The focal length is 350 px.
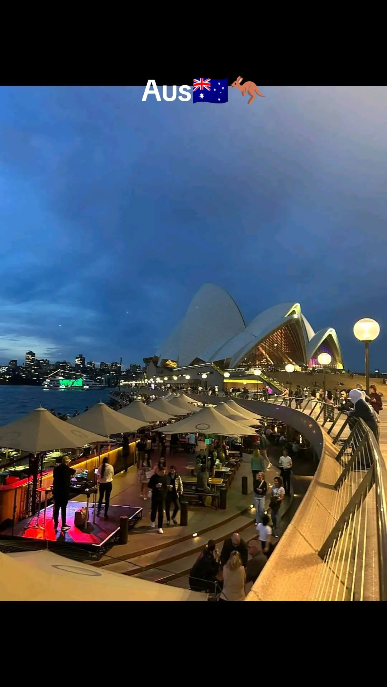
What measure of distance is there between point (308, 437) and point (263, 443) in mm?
5254

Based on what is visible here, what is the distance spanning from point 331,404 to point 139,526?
6.91 metres

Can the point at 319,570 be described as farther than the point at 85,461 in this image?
No

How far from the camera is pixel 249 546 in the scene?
19.7ft

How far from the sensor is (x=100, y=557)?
5.90 meters

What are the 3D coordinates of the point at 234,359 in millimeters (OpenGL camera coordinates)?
(5254, -2060, -45812)

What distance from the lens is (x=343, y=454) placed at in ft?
20.1

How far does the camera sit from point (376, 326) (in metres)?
6.16

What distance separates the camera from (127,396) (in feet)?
182

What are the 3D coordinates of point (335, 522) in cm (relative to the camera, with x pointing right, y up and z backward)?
(146, -185, -366)

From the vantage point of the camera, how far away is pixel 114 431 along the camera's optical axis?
8836mm

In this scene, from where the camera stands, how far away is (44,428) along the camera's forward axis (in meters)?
6.79

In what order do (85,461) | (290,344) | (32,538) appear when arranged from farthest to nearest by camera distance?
(290,344) > (85,461) > (32,538)

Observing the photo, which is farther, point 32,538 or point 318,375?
point 318,375

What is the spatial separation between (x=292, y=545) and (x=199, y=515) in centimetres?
591

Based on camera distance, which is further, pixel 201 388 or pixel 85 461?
pixel 201 388

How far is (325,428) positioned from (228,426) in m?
2.55

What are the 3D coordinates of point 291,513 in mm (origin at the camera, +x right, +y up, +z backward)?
(2485, -4311, -8992)

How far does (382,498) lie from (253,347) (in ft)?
140

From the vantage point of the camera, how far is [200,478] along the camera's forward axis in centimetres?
934

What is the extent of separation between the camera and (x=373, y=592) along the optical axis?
2.25 meters

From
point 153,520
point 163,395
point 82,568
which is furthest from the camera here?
point 163,395

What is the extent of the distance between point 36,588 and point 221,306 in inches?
2184
